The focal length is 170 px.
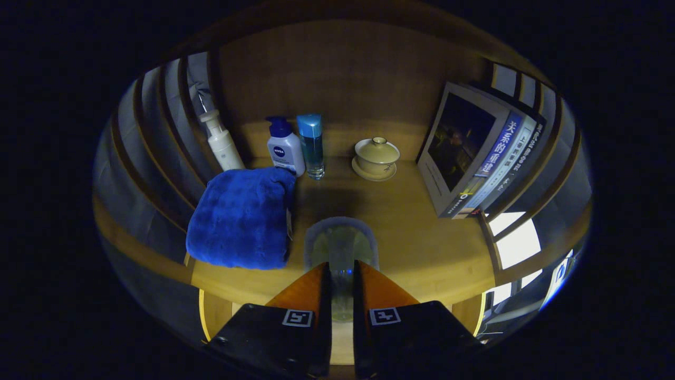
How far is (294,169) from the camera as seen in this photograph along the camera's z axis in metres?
0.315

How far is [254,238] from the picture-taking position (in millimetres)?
192

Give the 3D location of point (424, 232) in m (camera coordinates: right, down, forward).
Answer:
(0.140, 0.069, 0.267)

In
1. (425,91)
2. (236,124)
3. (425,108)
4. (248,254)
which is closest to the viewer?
(248,254)

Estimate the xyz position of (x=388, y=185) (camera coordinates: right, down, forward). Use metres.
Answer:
(0.092, -0.027, 0.337)

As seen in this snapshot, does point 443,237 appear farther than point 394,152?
No

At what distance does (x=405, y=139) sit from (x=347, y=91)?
173mm

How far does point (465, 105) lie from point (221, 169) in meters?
0.464

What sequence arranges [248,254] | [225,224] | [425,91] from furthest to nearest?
[425,91] → [225,224] → [248,254]

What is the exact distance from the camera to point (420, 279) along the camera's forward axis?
0.213 m

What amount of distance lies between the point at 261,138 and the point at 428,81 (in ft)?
1.237

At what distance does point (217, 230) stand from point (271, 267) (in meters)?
0.100

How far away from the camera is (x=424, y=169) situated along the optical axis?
35.1 cm

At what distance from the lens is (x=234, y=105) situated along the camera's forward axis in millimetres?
256

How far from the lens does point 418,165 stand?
37.5 centimetres

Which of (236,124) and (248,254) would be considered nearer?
(248,254)

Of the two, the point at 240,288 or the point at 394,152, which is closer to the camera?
the point at 240,288

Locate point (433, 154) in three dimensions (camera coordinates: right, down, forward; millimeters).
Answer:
(183, -100, 308)

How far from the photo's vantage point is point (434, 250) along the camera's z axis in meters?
0.244

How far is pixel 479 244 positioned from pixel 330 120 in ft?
1.333

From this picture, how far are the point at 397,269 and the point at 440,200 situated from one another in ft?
0.534

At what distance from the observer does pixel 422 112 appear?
0.914ft

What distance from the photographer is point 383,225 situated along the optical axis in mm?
278
